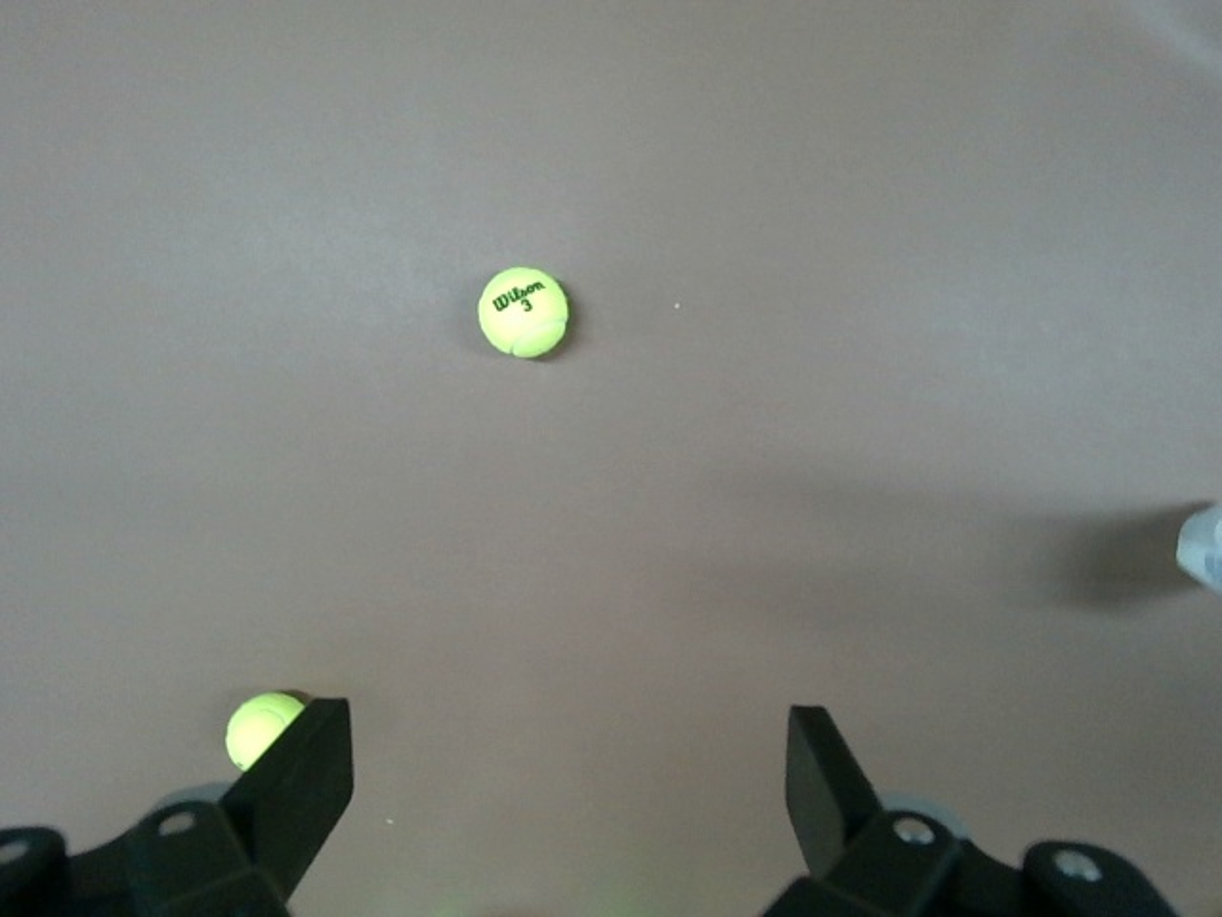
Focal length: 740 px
(1) Quick one: is the tennis ball seen at (x=524, y=306) under 10 cm wide? Yes or no?
Solution: yes
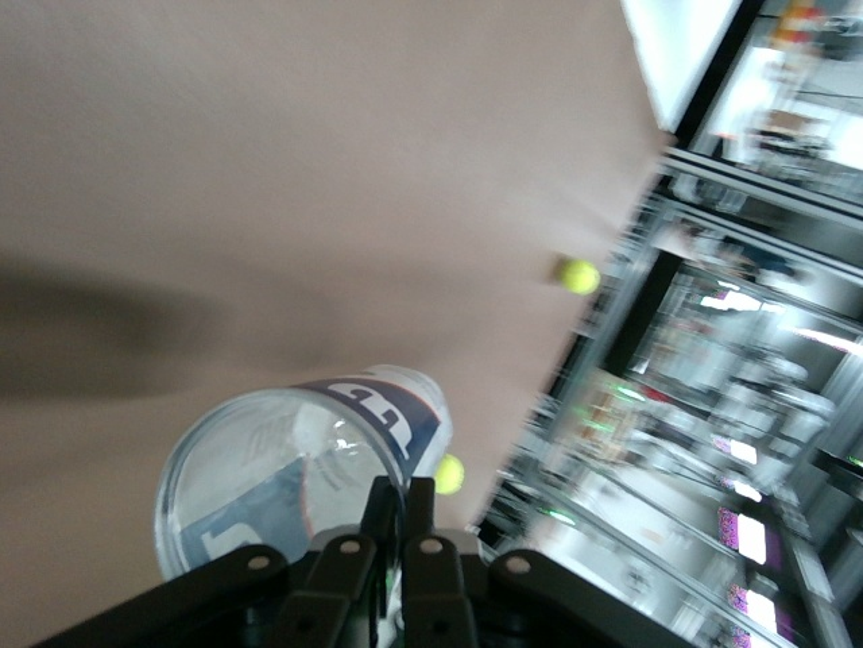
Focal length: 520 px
(2) Quick one: is the ball seen at (x=580, y=276) under 19 cm wide? Yes or no?
Solution: yes
